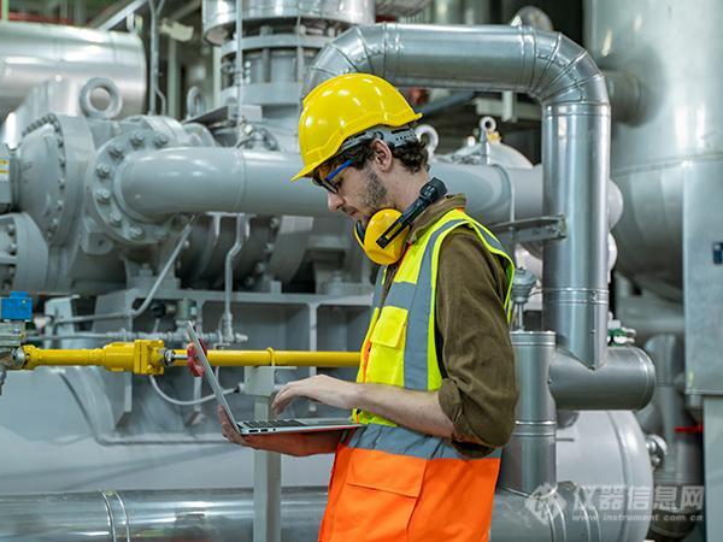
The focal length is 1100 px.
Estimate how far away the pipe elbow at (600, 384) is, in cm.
353.1
